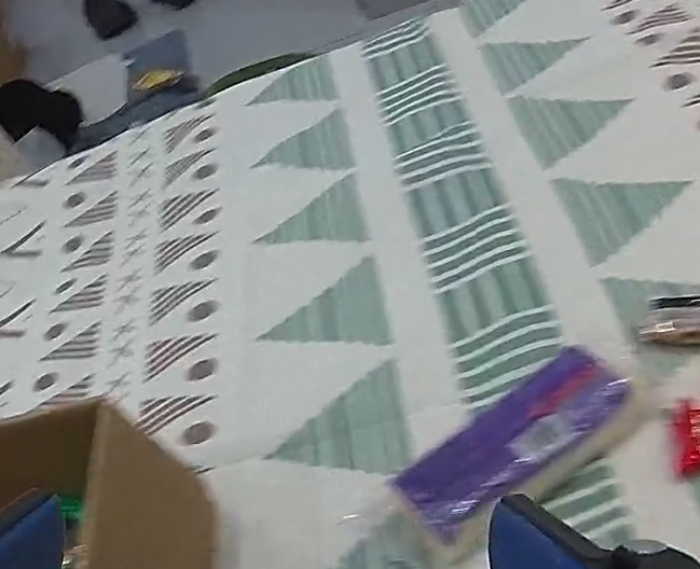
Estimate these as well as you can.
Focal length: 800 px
The distance of the small dark pack near <698, 317> from the purple pack near <519, 434> is about 4.0 inches.
Relative to the camera, the surface at <619, 470> sits at a depth of 12.6 inches.
In camera coordinates, the purple pack near <519, 434> has a depth of 12.7 inches.
Between the patterned bedspread near <468, 205> and the small dark pack near <698, 317>, the nearer to the camera turns out to be the small dark pack.
